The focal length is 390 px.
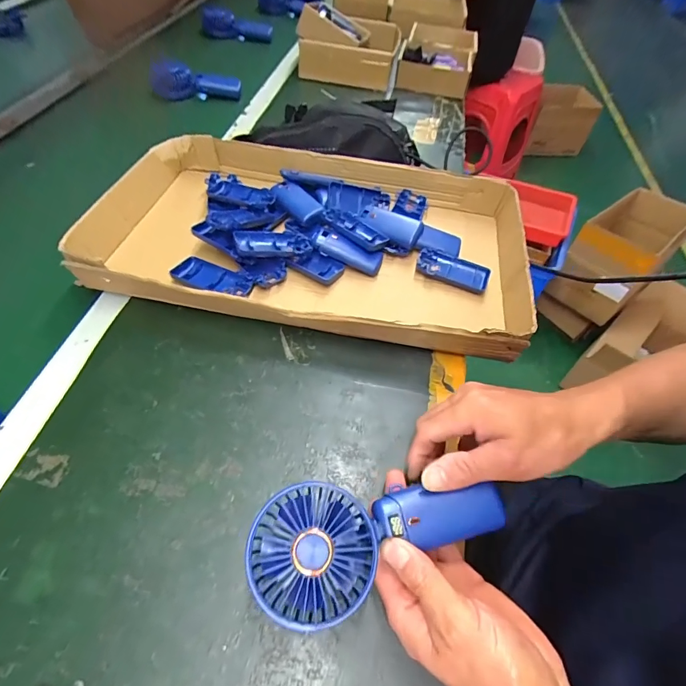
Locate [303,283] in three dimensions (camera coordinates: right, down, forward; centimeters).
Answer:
(-5.0, -7.4, 48.5)

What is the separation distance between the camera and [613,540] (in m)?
0.313

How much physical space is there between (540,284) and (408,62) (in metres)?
0.766

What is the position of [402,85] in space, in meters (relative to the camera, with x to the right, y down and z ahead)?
(0.132, -0.575, 0.868)

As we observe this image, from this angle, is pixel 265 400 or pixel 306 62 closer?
pixel 265 400

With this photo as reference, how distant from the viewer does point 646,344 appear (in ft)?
4.236

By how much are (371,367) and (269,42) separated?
3.412ft

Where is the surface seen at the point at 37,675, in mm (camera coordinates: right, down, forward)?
(-209, 227, 265)

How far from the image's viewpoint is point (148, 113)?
0.780 m

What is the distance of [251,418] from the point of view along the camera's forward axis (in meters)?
0.379

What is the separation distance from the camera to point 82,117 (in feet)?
2.320

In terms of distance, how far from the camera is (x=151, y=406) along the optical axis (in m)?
0.384

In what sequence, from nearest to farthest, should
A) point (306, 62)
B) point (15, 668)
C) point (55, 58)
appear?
point (15, 668)
point (306, 62)
point (55, 58)

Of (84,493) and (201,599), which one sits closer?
(201,599)

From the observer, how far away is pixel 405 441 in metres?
0.374

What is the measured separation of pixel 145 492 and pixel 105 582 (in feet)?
0.221

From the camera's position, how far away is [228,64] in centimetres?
107.1

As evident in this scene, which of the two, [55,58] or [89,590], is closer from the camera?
[89,590]

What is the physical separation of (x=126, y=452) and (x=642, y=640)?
413 mm

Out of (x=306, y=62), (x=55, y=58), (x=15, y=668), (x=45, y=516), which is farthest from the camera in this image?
(x=55, y=58)

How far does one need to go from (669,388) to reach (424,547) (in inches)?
9.33

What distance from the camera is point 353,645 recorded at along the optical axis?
11.00 inches

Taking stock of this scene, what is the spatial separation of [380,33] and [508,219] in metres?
0.654
